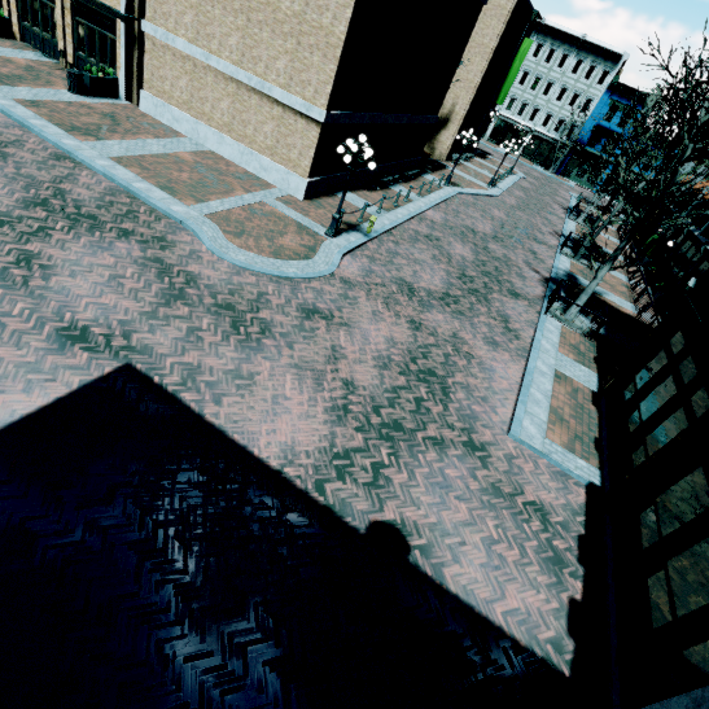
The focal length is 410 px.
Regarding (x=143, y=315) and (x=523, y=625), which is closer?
(x=523, y=625)

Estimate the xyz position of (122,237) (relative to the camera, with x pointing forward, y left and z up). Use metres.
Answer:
(11.27, 6.33, 3.21)

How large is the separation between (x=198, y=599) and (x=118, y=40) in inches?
885

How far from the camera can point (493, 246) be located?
70.3ft

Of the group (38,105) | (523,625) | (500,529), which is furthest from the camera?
(38,105)

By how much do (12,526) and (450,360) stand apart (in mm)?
9990

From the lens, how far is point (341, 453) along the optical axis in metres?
8.38

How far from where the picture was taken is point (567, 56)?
46.6 m

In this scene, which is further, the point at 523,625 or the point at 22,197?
the point at 22,197

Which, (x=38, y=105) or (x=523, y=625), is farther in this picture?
(x=38, y=105)

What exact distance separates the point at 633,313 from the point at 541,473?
49.9 ft

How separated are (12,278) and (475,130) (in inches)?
1530

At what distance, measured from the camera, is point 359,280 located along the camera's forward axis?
1391 cm

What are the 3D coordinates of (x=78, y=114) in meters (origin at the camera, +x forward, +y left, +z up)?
(16.12, 10.90, 9.51)

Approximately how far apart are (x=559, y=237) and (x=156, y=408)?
92.2ft

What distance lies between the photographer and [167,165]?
15375mm

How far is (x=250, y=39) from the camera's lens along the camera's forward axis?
15149 millimetres

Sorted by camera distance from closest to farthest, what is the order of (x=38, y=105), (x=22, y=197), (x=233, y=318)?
(x=233, y=318) < (x=22, y=197) < (x=38, y=105)

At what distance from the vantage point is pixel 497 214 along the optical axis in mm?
26812

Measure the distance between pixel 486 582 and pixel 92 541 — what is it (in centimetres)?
624

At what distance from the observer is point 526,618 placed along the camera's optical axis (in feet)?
23.4

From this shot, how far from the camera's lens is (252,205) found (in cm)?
1520

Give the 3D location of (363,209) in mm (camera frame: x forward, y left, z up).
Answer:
(17191, -391, 6149)
